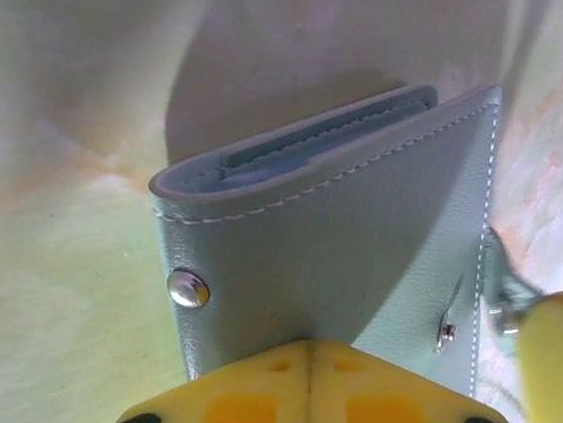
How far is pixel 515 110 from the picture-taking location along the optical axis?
0.15m

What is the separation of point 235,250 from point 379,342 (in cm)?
4.9

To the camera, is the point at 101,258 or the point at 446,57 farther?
the point at 446,57

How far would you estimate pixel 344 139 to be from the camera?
95mm

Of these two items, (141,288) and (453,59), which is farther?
(453,59)

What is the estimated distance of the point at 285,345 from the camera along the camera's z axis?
0.09 m

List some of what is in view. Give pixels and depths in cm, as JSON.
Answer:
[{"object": "silver stud", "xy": [189, 288], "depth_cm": 7.4}, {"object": "holder", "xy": [341, 232], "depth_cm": 8.5}, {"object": "pale blue strip", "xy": [322, 139], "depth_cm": 9.2}]

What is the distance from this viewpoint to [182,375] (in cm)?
9.4

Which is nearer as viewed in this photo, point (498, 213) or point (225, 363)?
point (225, 363)

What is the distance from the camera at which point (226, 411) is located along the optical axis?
0.236ft

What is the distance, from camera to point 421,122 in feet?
0.29

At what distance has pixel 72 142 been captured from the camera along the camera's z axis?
0.07 meters

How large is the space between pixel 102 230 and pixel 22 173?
0.01 metres

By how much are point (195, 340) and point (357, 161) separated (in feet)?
0.13

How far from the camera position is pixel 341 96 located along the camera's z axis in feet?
0.32

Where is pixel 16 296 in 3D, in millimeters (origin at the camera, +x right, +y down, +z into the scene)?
(-36, 12, 69)

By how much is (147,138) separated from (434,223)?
0.205 feet

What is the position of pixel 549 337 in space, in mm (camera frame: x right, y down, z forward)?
(56, 26, 101)
